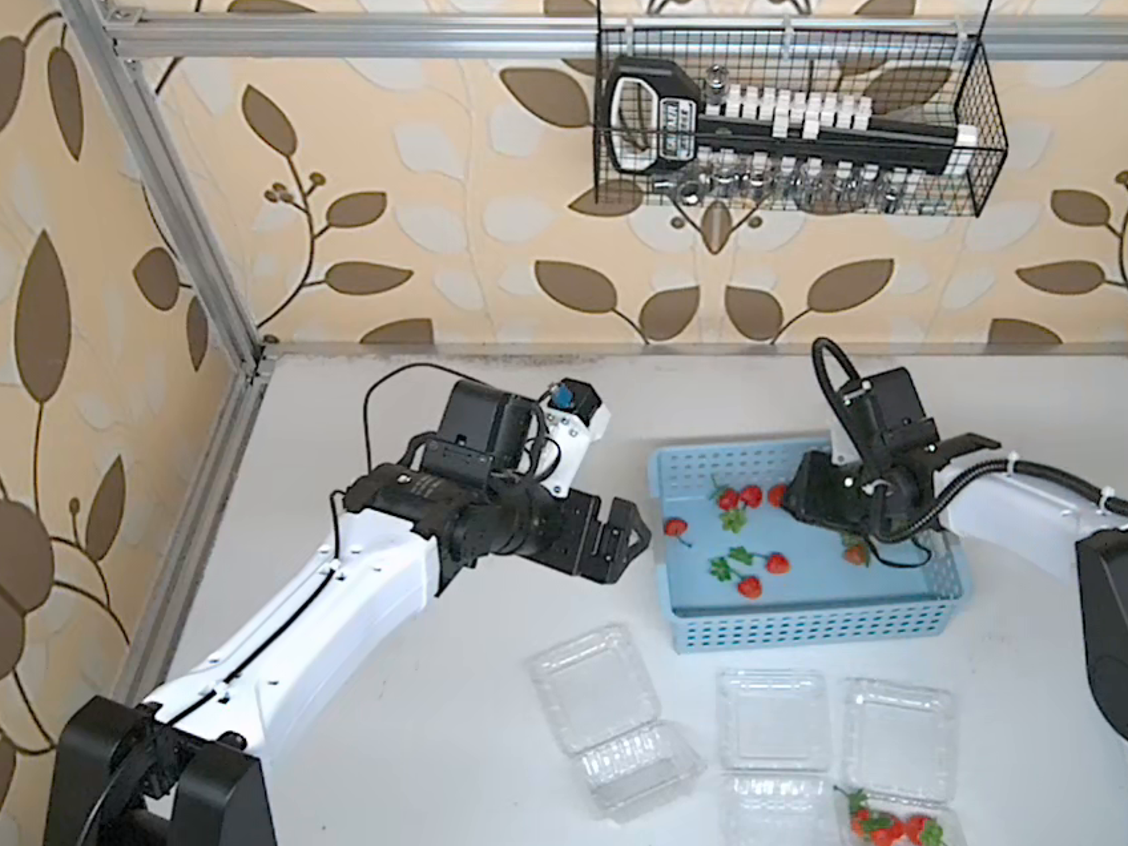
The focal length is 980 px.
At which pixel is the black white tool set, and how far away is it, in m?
(712, 141), 0.874 m
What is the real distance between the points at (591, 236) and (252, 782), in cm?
81.8
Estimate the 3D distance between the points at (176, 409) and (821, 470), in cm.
70.4
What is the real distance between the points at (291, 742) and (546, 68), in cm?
73.3
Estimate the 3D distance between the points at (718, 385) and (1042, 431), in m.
0.403
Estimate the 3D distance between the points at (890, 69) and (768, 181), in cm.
18.4
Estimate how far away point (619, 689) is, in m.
0.946
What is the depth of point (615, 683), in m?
0.951
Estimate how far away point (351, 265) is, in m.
1.173
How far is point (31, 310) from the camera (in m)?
0.856
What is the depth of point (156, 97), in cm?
101.7
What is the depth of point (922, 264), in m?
1.178
